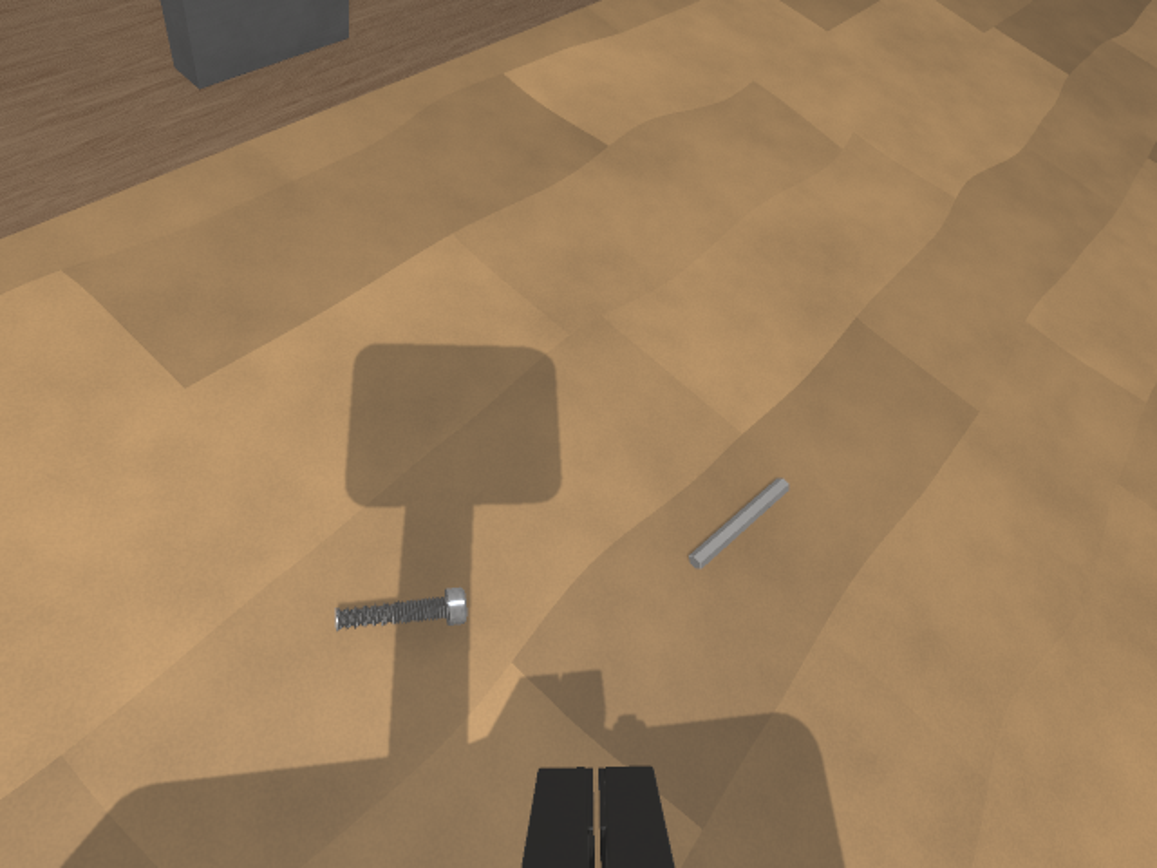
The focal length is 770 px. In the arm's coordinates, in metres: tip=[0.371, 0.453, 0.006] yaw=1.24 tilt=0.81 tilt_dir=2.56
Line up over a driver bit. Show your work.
Driver bit: at (738, 523)
Going straight down, the gripper lands at: (539, 826)
Offset right in the picture ≈ 0.058 m
Offset up in the picture ≈ 0.082 m
Picture right, in the arm's axes = (cos(yaw), sin(yaw)) = (cos(1.24), sin(1.24)) = (0.325, 0.946)
Picture up, in the arm's axes = (-sin(yaw), cos(yaw)) = (-0.946, 0.325)
Move = offset right · picture right + offset up · picture up = 0.058 · (0.325, 0.946) + 0.082 · (-0.946, 0.325) = (-0.059, 0.082) m
Target = tip + move = (0.371, 0.453) + (-0.059, 0.082) = (0.312, 0.535) m
Distance to move = √((-0.059)² + 0.082²) = 0.101 m
Already lined up (within 0.02 m)? 0.101 ≥ 0.02, so no
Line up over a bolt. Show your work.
Bolt: at (407, 612)
Going straight down, the gripper lands at: (539, 826)
Offset right in the picture ≈ -0.036 m
Offset up in the picture ≈ 0.047 m
Picture right, in the arm's axes = (cos(yaw), sin(yaw)) = (cos(1.24), sin(1.24)) = (0.325, 0.946)
Picture up, in the arm's axes = (-sin(yaw), cos(yaw)) = (-0.946, 0.325)
Move = offset right · picture right + offset up · picture up = -0.036 · (0.325, 0.946) + 0.047 · (-0.946, 0.325) = (-0.056, -0.019) m
Target = tip + move = (0.371, 0.453) + (-0.056, -0.019) = (0.315, 0.434) m
Distance to move = √((-0.056)² + (-0.019)²) = 0.059 m
Already lined up (within 0.02 m)? 0.059 ≥ 0.02, so no
